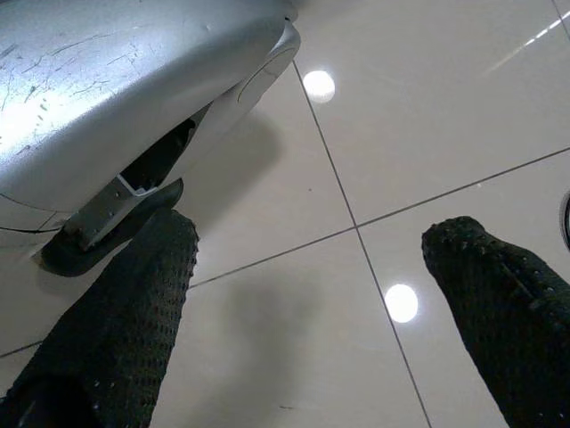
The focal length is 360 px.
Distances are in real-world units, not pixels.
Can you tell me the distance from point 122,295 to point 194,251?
0.118ft

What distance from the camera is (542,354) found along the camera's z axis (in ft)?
0.203

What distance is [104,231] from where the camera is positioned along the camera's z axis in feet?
1.394

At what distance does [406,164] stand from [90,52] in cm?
52.5

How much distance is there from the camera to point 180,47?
0.566 feet

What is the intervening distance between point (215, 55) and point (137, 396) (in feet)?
0.554

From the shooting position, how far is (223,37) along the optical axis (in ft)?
0.628

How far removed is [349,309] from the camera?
0.537 metres

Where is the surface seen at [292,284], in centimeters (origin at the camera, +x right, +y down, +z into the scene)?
(1.2, 10.9, 53.3)

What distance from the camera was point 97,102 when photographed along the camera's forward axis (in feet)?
0.482

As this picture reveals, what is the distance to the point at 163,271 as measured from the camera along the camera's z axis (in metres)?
0.077

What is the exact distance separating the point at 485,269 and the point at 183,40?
0.162 m

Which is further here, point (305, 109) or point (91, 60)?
point (305, 109)

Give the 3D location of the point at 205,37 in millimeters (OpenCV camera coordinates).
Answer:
(-40, -87, 183)

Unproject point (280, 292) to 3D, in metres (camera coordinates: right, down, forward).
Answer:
(-0.004, 0.120, 0.528)

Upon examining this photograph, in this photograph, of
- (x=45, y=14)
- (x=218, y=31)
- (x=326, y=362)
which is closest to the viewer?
(x=45, y=14)

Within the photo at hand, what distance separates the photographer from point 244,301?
1.698 feet

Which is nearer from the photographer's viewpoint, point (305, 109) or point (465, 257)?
point (465, 257)

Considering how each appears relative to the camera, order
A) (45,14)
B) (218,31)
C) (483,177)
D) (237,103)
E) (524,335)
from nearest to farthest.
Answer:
(524,335) → (45,14) → (218,31) → (237,103) → (483,177)

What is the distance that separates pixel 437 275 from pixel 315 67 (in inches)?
21.83

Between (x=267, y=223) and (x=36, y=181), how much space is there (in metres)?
0.406

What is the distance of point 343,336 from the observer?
52.6cm

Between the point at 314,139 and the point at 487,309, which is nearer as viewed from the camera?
the point at 487,309
